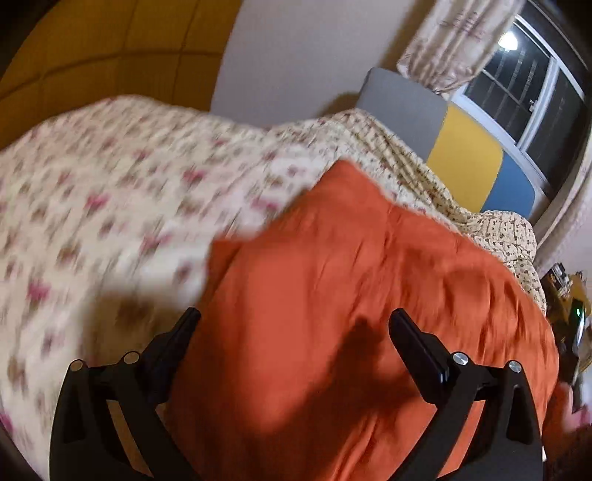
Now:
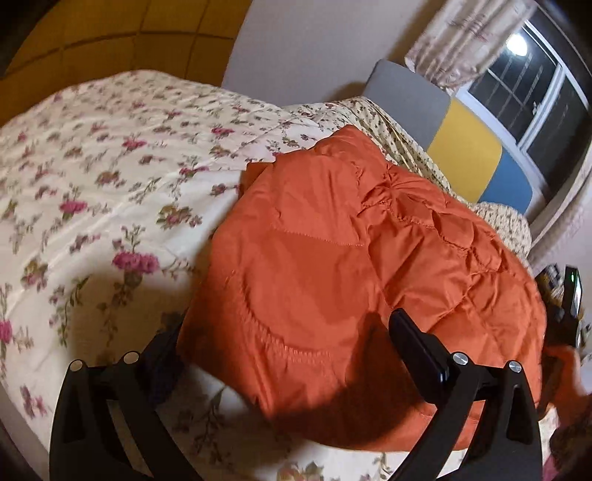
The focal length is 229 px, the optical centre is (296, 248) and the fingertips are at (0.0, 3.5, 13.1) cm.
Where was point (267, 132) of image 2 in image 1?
[246, 172]
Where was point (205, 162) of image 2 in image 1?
[170, 228]
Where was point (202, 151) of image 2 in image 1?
[169, 210]
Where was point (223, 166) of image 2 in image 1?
[189, 235]
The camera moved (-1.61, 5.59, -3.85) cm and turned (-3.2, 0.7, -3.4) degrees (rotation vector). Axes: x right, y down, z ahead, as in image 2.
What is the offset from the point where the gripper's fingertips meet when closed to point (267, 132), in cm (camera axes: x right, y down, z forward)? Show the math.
Same point in image 1: (246, 172)
Lens distortion: too large to triangulate
Depth by eye ~ 30.1 cm
Right of the camera ~ -4.2 cm
Down from the camera ~ -16.8 cm
From the fingertips = (right, down, depth) - fingertips = (-4.2, -16.8, 30.1) - (0.0, 3.5, 13.1) = (-4.2, -20.3, 17.0) cm
If I closed now, would that point be between the fingertips? no
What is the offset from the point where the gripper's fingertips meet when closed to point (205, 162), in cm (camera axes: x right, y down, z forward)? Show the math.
Same point in image 1: (170, 228)
Lens distortion: too large to triangulate
Depth by eye ~ 21.3 cm
Right of the camera ~ -9.4 cm
Down from the camera ~ -8.9 cm
From the fingertips = (right, down, depth) - fingertips = (-9.4, -8.9, 21.3) - (0.0, 3.5, 13.1) = (-9.4, -12.4, 8.2) cm
If I closed now, would that point be between the fingertips? no
